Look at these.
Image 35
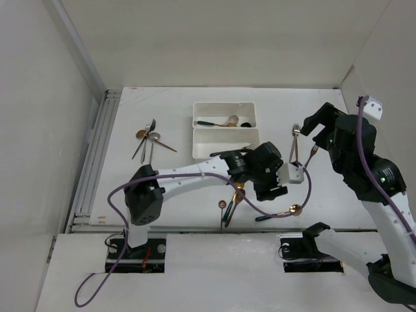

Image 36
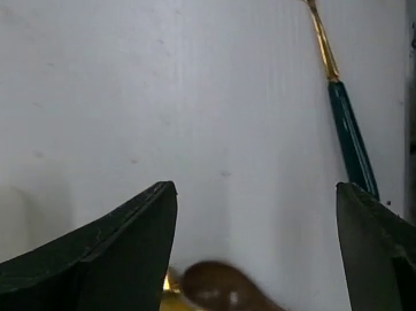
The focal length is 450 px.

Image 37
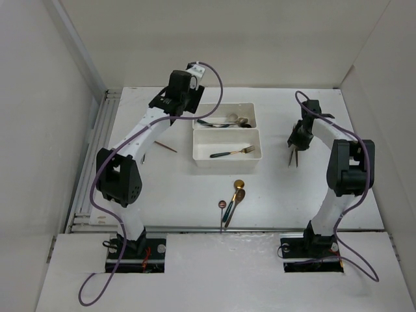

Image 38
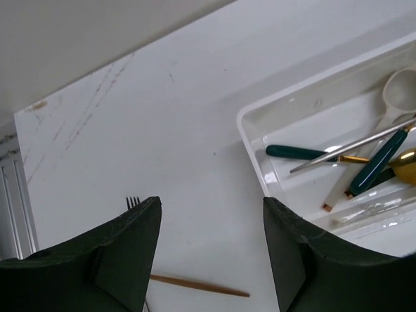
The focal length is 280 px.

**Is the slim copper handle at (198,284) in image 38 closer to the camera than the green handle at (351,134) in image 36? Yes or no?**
no

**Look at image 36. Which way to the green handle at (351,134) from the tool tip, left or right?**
right

